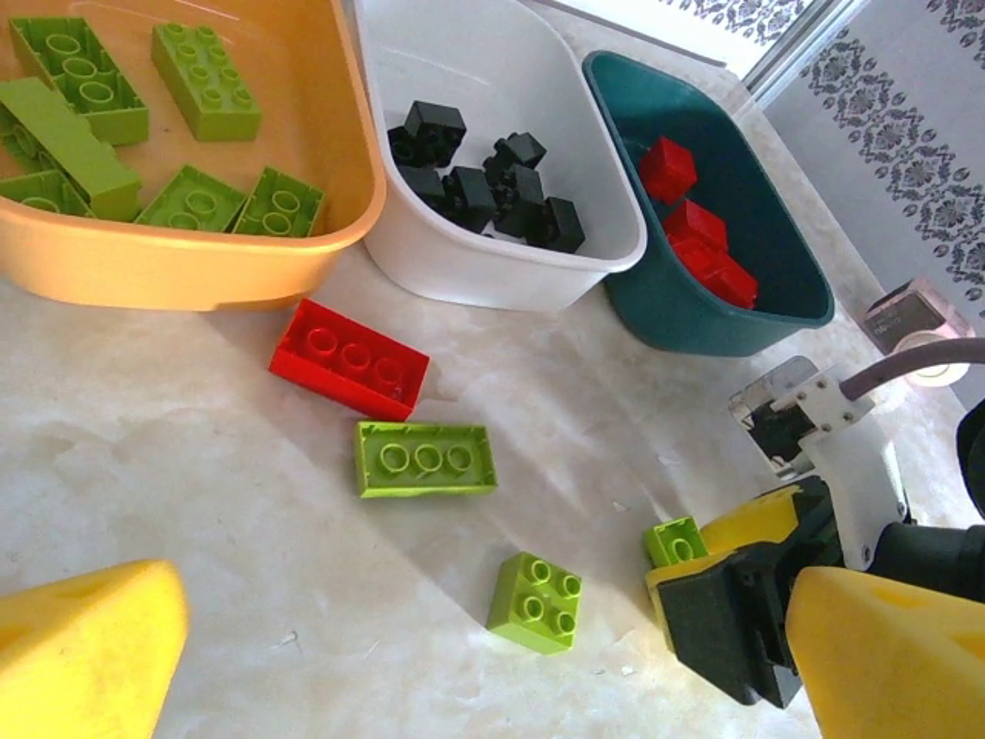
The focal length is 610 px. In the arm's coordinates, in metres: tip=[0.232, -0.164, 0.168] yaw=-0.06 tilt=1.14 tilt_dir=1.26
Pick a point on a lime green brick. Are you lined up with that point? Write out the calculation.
Lime green brick: pixel (539, 596)
Spot straight below the gripper: (268, 708)
Offset right in the picture ≈ 0.097 m
Offset up in the picture ≈ 0.046 m
Picture right, in the arm's axes = (cos(yaw), sin(yaw)) = (cos(-0.06), sin(-0.06)) = (0.998, -0.060)
Picture up, in the arm's axes = (-sin(yaw), cos(yaw)) = (0.060, 0.998)
Move = offset right × picture right + offset up × picture up = 0.097 × (0.998, -0.060) + 0.046 × (0.060, 0.998) = (0.100, 0.040) m
Goal = tip + move = (0.232, -0.164) + (0.100, 0.040) = (0.332, -0.124) m
Length of the move = √(0.100² + 0.040²) = 0.108 m
Lined up (within 0.02 m)? 0.108 ≥ 0.02, so no
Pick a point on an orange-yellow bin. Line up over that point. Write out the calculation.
Orange-yellow bin: pixel (293, 54)
Spot straight below the gripper: (268, 708)
Offset right in the picture ≈ -0.063 m (measured parallel to the ground, though from here the point appears right of the landing spot)
Offset up in the picture ≈ 0.338 m
Picture right, in the arm's axes = (cos(yaw), sin(yaw)) = (cos(-0.06), sin(-0.06)) = (0.998, -0.060)
Picture up, in the arm's axes = (-sin(yaw), cos(yaw)) = (0.060, 0.998)
Move = offset right × picture right + offset up × picture up = -0.063 × (0.998, -0.060) + 0.338 × (0.060, 0.998) = (-0.043, 0.341) m
Goal = tip + move = (0.232, -0.164) + (-0.043, 0.341) = (0.189, 0.177) m
Length of the move = √((-0.043)² + 0.341²) = 0.344 m
Lined up to begin with (within 0.02 m)? 0.344 ≥ 0.02, so no
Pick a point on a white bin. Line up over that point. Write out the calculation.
White bin: pixel (484, 57)
Spot straight below the gripper: (268, 708)
Offset right in the picture ≈ 0.058 m
Offset up in the picture ≈ 0.425 m
Picture right, in the arm's axes = (cos(yaw), sin(yaw)) = (cos(-0.06), sin(-0.06)) = (0.998, -0.060)
Picture up, in the arm's axes = (-sin(yaw), cos(yaw)) = (0.060, 0.998)
Move = offset right × picture right + offset up × picture up = 0.058 × (0.998, -0.060) + 0.425 × (0.060, 0.998) = (0.083, 0.421) m
Goal = tip + move = (0.232, -0.164) + (0.083, 0.421) = (0.315, 0.257) m
Length of the move = √(0.083² + 0.421²) = 0.429 m
Lined up to begin with (within 0.02 m)? 0.429 ≥ 0.02, so no
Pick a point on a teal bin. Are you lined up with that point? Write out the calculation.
Teal bin: pixel (662, 304)
Spot straight below the gripper: (268, 708)
Offset right in the picture ≈ 0.179 m
Offset up in the picture ≈ 0.225 m
Picture right, in the arm's axes = (cos(yaw), sin(yaw)) = (cos(-0.06), sin(-0.06)) = (0.998, -0.060)
Picture up, in the arm's axes = (-sin(yaw), cos(yaw)) = (0.060, 0.998)
Move = offset right × picture right + offset up × picture up = 0.179 × (0.998, -0.060) + 0.225 × (0.060, 0.998) = (0.192, 0.214) m
Goal = tip + move = (0.232, -0.164) + (0.192, 0.214) = (0.424, 0.050) m
Length of the move = √(0.192² + 0.214²) = 0.288 m
Lined up (within 0.02 m)? 0.288 ≥ 0.02, so no
